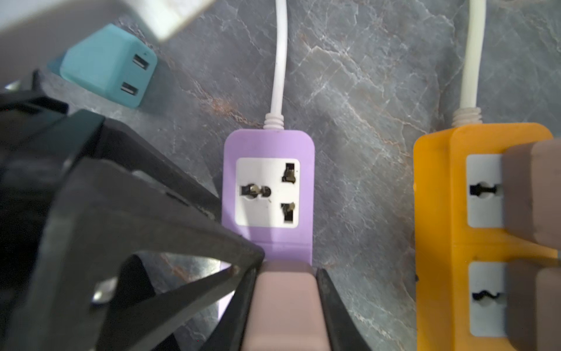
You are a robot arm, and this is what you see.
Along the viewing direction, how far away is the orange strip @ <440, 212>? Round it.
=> 11 cm
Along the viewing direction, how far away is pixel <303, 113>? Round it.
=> 13 cm
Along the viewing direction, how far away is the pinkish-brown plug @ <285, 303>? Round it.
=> 7 cm
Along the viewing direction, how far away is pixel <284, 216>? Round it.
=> 10 cm
